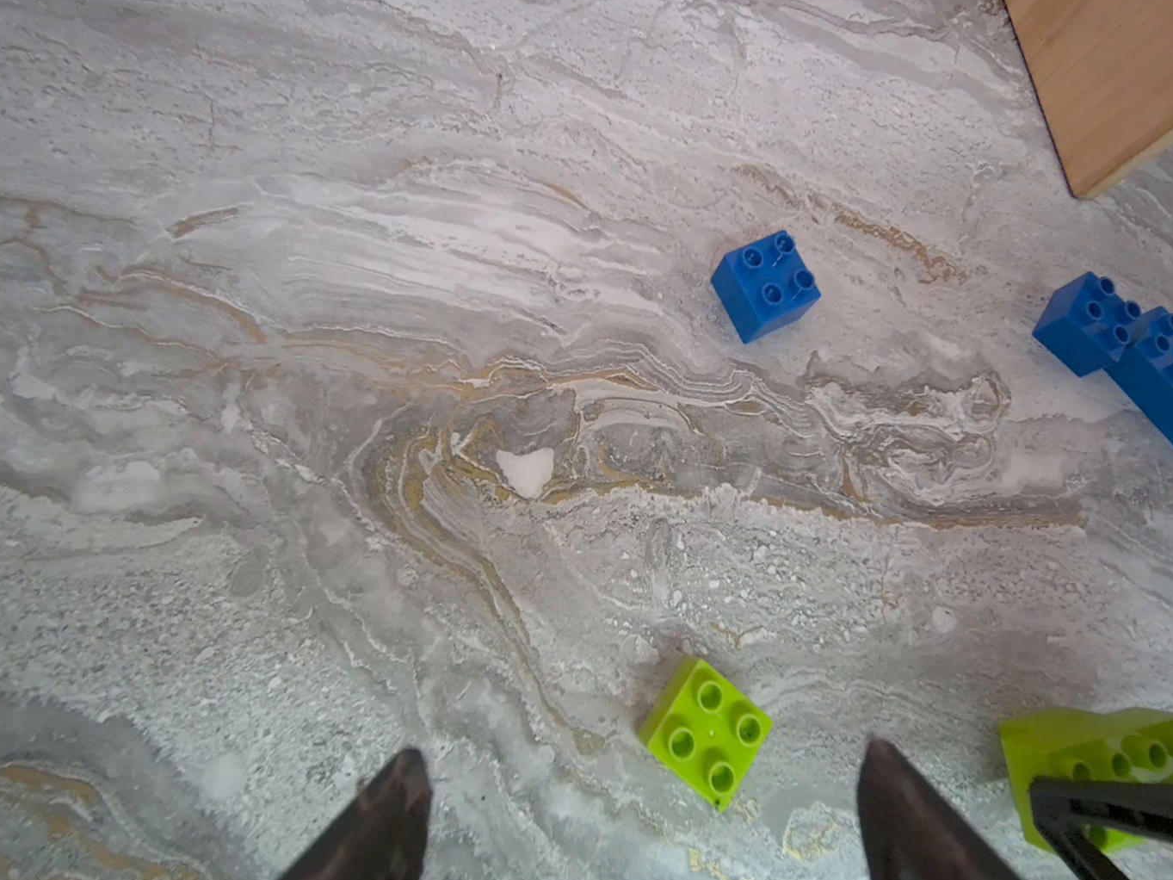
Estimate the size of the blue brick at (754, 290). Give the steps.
Real size ≈ 3.7 cm
Endpoints: (724, 306), (803, 264)
Size in pixels = √((803 − 724)² + (306 − 264)²) = 89 px
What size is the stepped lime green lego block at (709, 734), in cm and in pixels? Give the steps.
Real size ≈ 3.6 cm
Endpoints: (663, 694), (749, 768)
Size in pixels = √((749 − 663)² + (768 − 694)²) = 113 px
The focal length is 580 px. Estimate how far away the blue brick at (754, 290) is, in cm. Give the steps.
Distance = focal length × real size / size in pixels = 580 × 3.7 / 89 = 24.1 cm
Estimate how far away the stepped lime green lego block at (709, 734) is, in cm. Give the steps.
Distance = focal length × real size / size in pixels = 580 × 3.6 / 113 = 18.5 cm
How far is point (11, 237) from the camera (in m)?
0.199
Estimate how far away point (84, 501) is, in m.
0.185
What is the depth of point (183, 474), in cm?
19.3
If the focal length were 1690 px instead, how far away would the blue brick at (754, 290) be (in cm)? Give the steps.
Distance = focal length × real size / size in pixels = 1690 × 3.7 / 89 = 70.3 cm
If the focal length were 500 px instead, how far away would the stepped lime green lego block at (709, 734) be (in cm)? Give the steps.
Distance = focal length × real size / size in pixels = 500 × 3.6 / 113 = 15.9 cm
